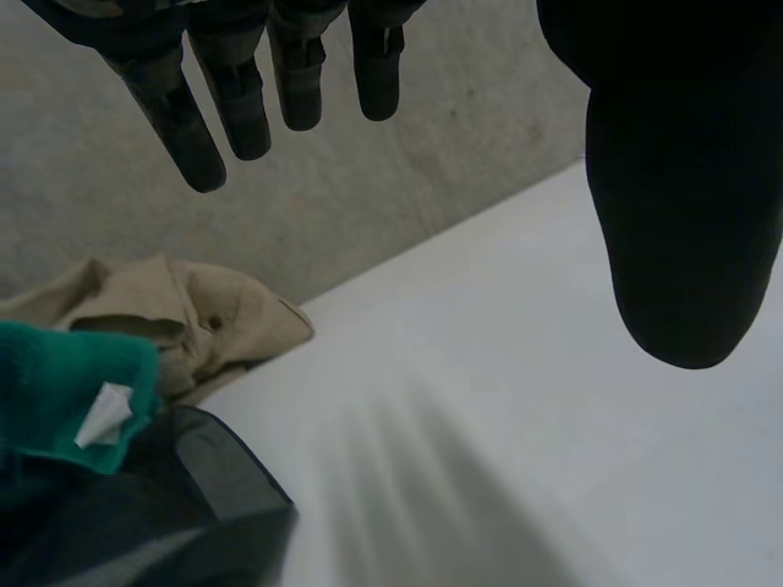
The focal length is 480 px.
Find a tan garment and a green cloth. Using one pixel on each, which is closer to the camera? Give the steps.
Tan garment: at (189, 323), depth ≈ 49.0 cm
Green cloth: at (53, 372), depth ≈ 32.5 cm
Depths: 32.5 < 49.0
Answer: green cloth
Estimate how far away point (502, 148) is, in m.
0.73
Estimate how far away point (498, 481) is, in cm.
25.0
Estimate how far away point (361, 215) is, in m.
0.71
